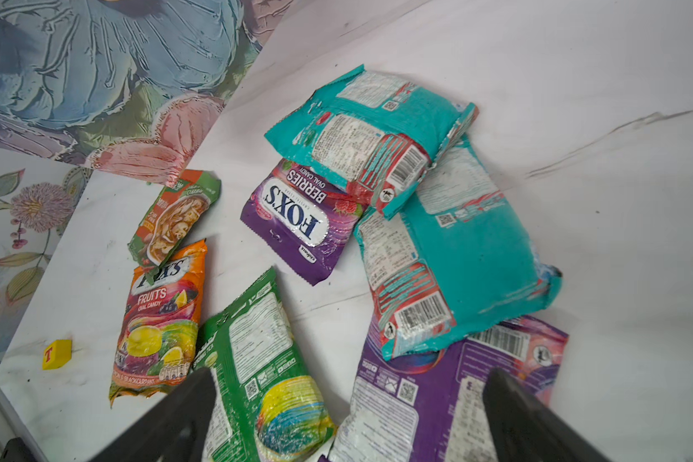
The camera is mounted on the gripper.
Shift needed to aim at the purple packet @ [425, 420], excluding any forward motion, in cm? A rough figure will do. Just 5 centimeters to the right and 10 centimeters down.
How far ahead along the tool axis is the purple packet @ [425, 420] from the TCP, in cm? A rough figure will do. Roughly 4 centimeters ahead of the tips.
